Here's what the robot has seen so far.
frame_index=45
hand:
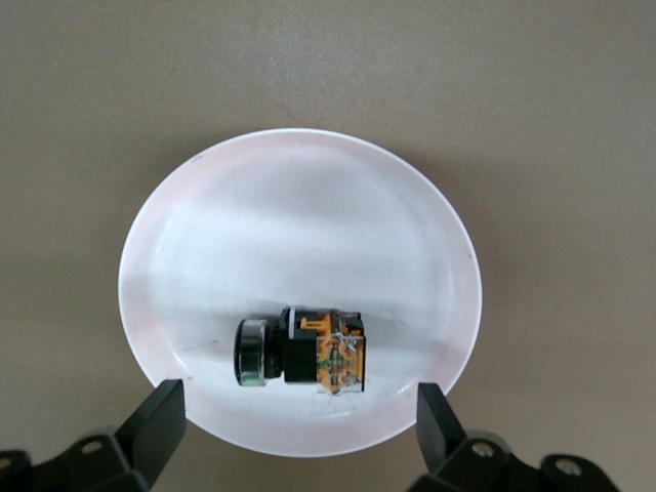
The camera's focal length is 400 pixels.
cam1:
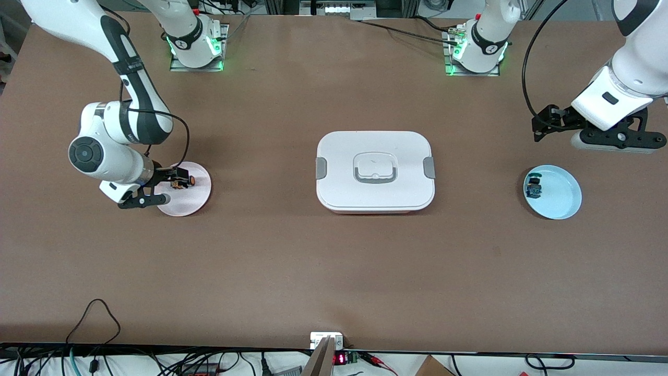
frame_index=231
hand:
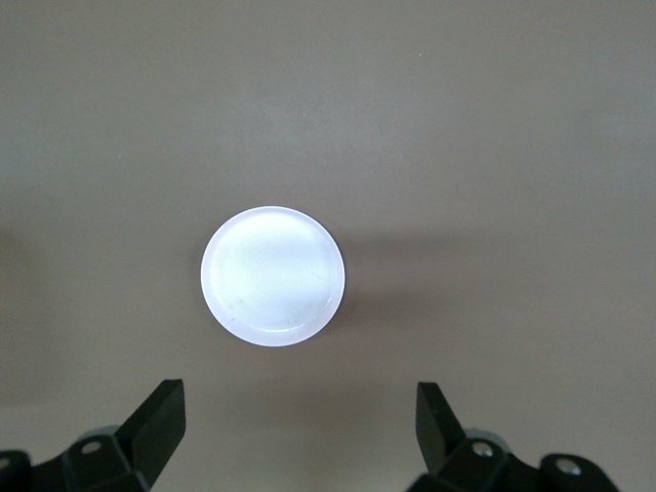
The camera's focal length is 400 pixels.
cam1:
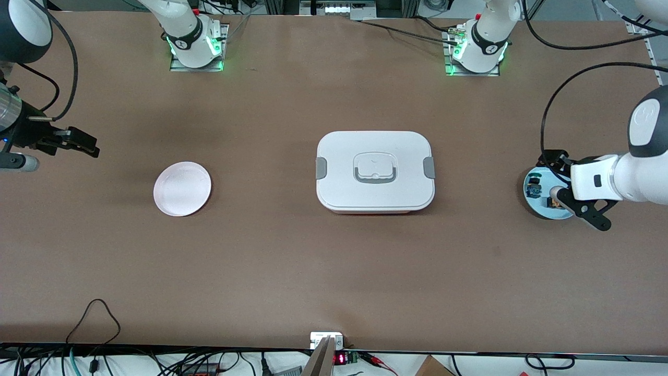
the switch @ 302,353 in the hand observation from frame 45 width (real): 3.8 cm
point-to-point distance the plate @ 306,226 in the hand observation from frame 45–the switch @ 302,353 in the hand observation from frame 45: 6.4 cm
